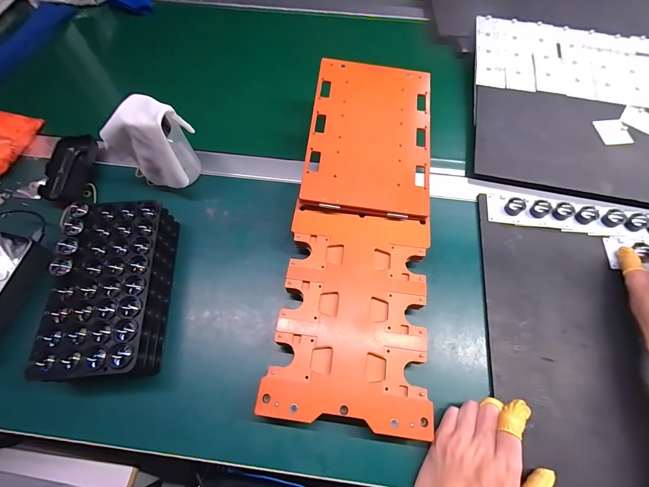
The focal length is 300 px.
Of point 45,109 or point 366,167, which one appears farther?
point 45,109

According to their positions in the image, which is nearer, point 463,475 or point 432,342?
point 463,475

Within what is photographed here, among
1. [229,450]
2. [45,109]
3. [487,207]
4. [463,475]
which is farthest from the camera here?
[45,109]

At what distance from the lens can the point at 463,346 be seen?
1.134 ft

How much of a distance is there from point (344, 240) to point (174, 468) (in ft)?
2.56

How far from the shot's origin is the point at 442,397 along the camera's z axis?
0.31 metres

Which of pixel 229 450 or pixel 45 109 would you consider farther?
pixel 45 109

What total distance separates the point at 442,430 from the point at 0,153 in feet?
2.14

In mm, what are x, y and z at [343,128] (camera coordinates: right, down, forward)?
(24, -151, 403)

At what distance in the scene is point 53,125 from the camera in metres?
0.65

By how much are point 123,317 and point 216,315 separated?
3.64 inches

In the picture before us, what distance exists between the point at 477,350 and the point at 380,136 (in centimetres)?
29.1

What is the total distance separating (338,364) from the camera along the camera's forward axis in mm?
305

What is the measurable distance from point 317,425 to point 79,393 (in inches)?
10.05

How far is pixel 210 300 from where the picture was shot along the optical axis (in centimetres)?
35.9

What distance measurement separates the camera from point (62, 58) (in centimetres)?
68.3

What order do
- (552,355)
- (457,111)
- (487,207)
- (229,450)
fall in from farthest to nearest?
1. (457,111)
2. (487,207)
3. (552,355)
4. (229,450)

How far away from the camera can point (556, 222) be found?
40.5cm

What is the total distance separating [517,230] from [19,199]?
2.223 feet

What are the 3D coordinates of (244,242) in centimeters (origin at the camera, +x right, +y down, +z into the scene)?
(-10.9, -0.1, 40.5)

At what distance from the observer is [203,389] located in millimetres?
320

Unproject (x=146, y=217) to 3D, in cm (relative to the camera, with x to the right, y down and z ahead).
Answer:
(-21.1, -3.0, 35.5)

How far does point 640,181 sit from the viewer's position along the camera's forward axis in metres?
0.43
